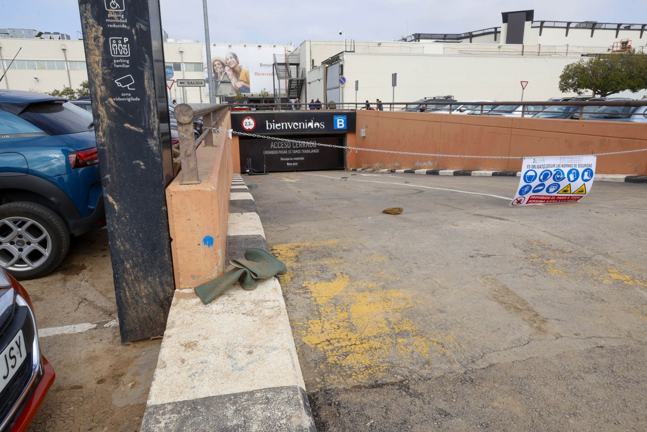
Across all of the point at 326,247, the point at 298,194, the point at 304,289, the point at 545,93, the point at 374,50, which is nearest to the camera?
the point at 304,289

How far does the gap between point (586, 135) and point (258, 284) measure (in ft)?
38.4

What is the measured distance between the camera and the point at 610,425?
209 centimetres

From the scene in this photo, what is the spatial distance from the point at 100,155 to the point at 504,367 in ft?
9.67

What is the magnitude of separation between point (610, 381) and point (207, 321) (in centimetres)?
243

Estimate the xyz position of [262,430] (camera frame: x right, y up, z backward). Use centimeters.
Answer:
(-26, -92, -177)

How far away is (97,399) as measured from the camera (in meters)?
2.54

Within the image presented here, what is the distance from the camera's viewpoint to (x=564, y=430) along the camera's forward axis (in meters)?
2.07

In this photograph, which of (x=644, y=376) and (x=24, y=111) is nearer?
(x=644, y=376)

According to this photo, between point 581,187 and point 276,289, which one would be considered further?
point 581,187

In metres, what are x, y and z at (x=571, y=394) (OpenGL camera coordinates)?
(1.39, -1.00, -2.33)

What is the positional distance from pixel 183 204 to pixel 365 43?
164ft

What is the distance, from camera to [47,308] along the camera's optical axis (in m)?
3.69

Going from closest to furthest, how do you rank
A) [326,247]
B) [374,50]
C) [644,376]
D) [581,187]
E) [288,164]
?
[644,376], [326,247], [581,187], [288,164], [374,50]

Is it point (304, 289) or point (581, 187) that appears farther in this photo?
point (581, 187)

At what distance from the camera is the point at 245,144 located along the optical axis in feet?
81.1

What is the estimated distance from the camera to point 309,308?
3250mm

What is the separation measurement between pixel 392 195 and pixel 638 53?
1338 inches

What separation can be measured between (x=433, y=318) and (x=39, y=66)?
71568 mm

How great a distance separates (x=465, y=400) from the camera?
2.30 meters

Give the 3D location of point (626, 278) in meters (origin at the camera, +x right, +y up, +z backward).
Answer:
(2.72, -0.56, -3.71)

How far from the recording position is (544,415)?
217 cm

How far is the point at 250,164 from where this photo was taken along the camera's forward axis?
24.4 meters
